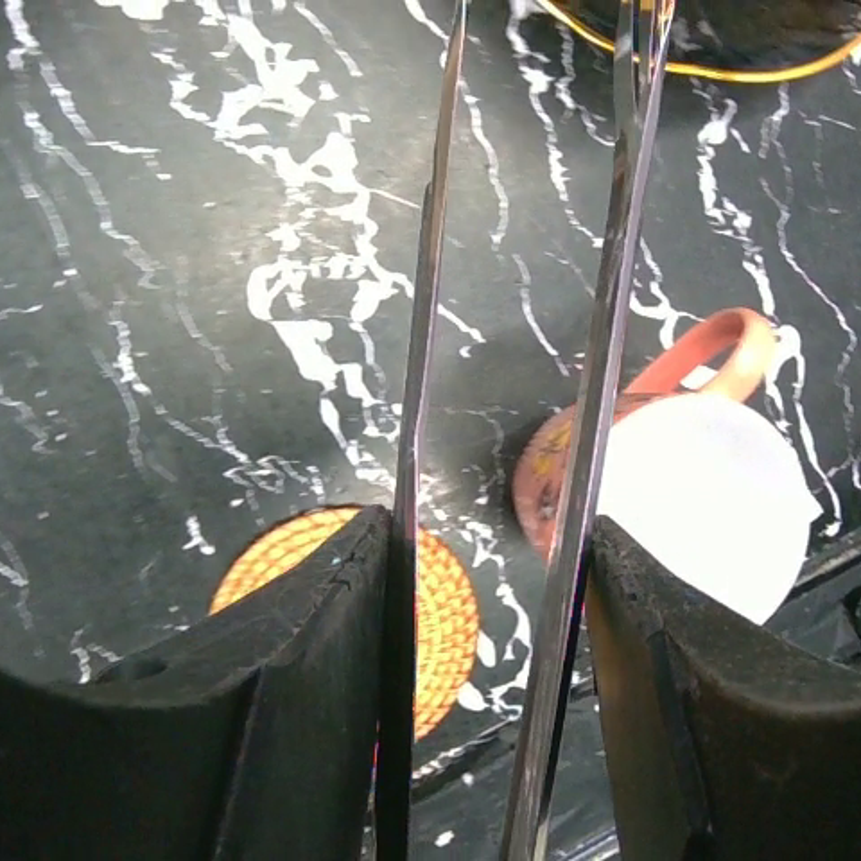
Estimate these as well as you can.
Operator: What's the forward offset of the orange waffle cookie from the fingertips along the tool axis?
Robot: 2.8 inches
Operator: Where's the orange waffle cookie relative to the claw, left or right?
Robot: left
